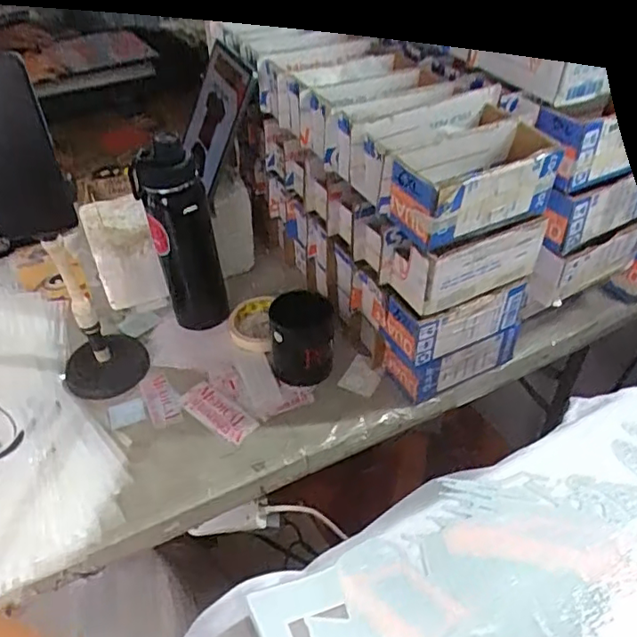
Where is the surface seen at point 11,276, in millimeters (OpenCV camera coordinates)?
(-515, -71, 964)

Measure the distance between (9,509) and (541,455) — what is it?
1.776 ft

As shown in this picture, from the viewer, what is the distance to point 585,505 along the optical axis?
1.536ft

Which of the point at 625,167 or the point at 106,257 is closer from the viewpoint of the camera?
the point at 625,167

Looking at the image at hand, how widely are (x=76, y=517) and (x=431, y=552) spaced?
1.264 ft

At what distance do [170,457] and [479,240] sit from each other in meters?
0.43

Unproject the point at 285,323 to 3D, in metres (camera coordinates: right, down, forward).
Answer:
(-0.041, 0.006, 0.706)

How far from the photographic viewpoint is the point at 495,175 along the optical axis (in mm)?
513

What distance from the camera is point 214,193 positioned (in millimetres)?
826

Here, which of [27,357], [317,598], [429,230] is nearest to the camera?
[317,598]

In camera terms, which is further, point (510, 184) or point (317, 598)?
point (510, 184)

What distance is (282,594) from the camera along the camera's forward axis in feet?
1.33

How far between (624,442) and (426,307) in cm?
21.7

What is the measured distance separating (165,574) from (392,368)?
579mm

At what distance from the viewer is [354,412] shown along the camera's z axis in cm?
71.6

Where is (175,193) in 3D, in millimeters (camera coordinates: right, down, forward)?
(-173, -151, 697)

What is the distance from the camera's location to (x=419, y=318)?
60.4cm

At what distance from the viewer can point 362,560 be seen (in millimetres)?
442

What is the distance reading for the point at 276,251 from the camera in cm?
95.1

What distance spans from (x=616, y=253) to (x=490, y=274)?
23.6cm

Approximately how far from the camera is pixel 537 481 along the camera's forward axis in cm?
48.6

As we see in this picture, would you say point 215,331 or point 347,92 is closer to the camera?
point 347,92

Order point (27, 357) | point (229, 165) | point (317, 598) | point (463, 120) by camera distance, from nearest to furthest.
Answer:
point (317, 598) < point (463, 120) < point (27, 357) < point (229, 165)
